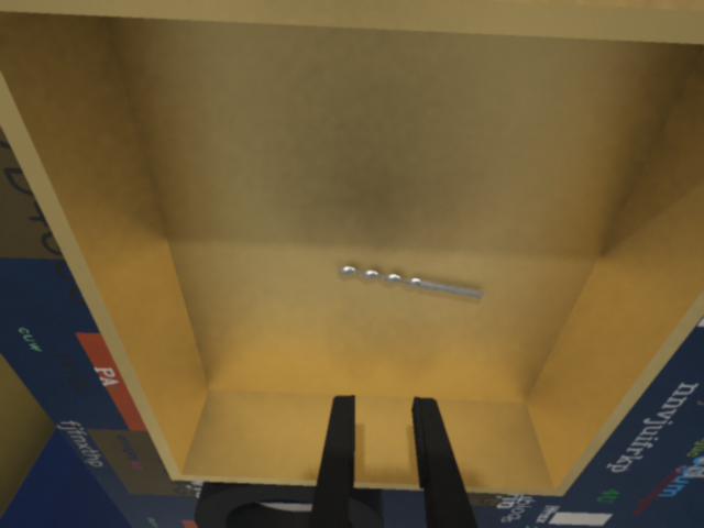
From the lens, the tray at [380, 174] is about 5 inches away.
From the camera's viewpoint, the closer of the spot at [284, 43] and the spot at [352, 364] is the spot at [284, 43].
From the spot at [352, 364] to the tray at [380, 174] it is 4 inches.
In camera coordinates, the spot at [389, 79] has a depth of 5 inches.
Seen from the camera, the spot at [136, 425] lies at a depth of 9 inches.
